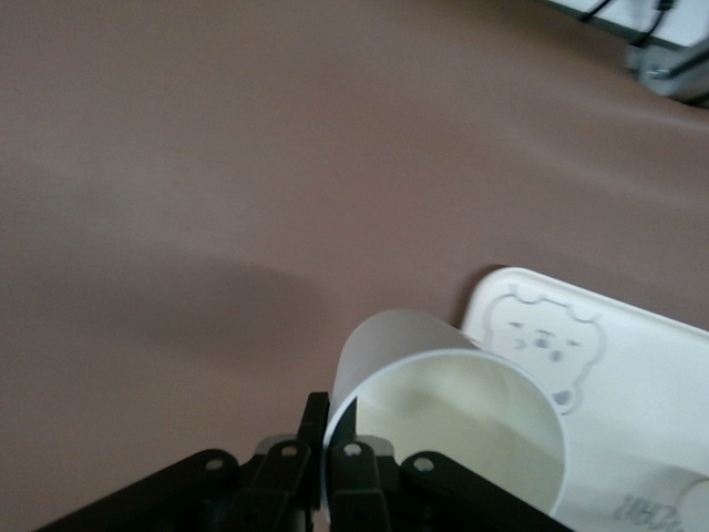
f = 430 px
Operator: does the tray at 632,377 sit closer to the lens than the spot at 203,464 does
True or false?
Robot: False
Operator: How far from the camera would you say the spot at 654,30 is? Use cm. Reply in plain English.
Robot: In this image, the depth of the spot at 654,30 is roughly 33.6 cm.
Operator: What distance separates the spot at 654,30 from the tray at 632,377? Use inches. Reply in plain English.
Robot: The distance from the spot at 654,30 to the tray at 632,377 is 10.9 in.
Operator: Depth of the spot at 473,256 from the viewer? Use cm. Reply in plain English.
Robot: The spot at 473,256 lies at roughly 33.8 cm from the camera.
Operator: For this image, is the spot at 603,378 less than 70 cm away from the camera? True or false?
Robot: True
